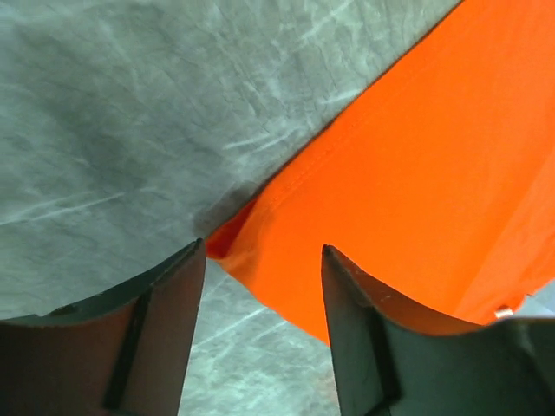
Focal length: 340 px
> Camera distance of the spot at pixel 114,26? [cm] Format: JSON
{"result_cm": 11.4}
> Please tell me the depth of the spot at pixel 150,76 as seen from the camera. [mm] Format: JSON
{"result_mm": 128}
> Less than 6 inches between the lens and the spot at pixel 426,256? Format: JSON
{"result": false}
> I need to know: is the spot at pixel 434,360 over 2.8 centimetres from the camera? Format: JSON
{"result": true}
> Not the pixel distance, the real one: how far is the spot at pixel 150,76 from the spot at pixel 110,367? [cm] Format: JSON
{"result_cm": 10.4}
